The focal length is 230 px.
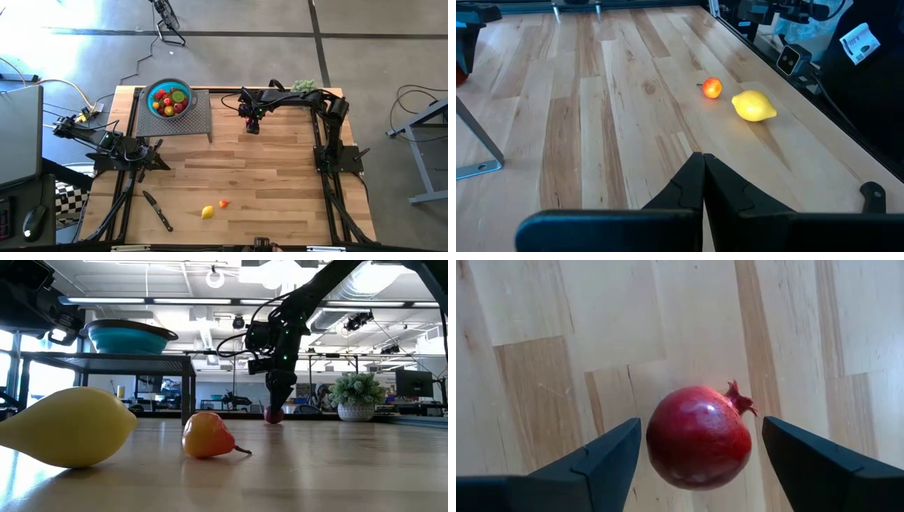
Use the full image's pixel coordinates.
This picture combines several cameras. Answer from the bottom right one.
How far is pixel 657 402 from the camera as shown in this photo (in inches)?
5.07

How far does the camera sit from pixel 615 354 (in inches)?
4.88

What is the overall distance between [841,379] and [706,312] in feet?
0.29

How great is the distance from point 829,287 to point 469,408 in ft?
0.69

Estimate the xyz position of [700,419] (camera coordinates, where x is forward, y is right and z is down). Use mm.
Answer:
(98, 7, 14)

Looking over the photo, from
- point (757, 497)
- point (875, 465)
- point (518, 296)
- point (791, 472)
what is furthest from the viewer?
point (757, 497)

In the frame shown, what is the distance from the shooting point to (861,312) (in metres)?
0.13

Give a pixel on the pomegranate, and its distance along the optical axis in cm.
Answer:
(699, 437), 9.6 cm

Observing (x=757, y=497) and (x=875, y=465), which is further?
(x=757, y=497)

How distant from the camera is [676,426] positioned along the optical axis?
98mm

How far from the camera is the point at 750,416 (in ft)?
0.44

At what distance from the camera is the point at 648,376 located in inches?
4.98

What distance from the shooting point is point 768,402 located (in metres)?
0.13

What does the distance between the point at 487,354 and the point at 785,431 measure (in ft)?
0.50

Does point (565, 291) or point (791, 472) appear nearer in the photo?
point (791, 472)

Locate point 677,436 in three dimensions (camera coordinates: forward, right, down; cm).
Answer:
(9.7, -0.3, 2.1)

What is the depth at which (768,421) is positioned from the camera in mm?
101

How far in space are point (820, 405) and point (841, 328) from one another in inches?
1.82
